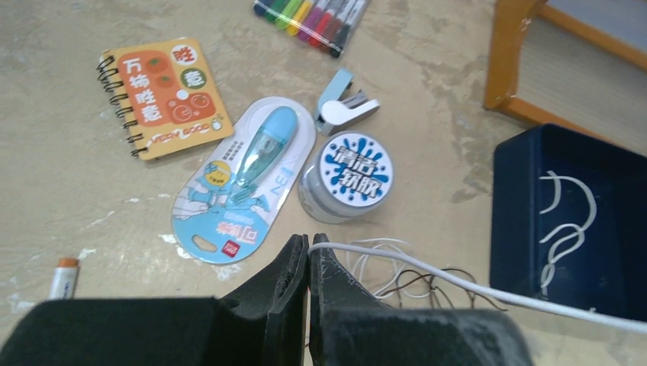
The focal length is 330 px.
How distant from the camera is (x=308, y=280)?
9.4 cm

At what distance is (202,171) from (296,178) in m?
0.083

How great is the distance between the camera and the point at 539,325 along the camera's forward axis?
0.340m

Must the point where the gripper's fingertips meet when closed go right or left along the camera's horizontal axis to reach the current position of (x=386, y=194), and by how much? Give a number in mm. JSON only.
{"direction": "right", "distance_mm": 52}

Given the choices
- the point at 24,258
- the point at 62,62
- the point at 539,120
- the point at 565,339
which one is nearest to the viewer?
the point at 24,258

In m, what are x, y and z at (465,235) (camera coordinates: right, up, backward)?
(0.143, -0.052, -0.342)

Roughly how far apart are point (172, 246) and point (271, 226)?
0.266 ft

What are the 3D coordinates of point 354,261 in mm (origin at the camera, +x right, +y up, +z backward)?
(24, -69, -304)

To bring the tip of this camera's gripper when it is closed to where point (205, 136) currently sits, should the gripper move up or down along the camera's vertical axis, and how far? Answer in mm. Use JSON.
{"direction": "up", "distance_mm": 68}

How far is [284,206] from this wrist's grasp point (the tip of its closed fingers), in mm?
155

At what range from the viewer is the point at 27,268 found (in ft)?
0.777

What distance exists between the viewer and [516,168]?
0.337m

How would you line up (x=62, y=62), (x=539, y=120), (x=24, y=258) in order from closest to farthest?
1. (x=24, y=258)
2. (x=62, y=62)
3. (x=539, y=120)

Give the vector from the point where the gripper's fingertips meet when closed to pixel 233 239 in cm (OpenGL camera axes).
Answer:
(-7.2, -2.0, -12.9)

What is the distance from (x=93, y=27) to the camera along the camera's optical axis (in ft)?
0.957

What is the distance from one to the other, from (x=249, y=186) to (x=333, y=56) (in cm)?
16.9

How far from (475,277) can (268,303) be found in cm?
31.5

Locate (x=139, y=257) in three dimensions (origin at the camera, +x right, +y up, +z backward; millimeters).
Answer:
(-150, -56, -258)

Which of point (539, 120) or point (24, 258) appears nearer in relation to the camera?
point (24, 258)

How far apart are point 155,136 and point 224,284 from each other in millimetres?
136

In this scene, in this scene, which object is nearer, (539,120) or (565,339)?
(565,339)

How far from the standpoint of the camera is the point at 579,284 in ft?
1.194

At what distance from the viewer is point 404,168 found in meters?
0.342

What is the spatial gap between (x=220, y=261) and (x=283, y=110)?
0.143m

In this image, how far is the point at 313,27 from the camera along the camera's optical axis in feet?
1.112

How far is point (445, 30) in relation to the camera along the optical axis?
407 mm
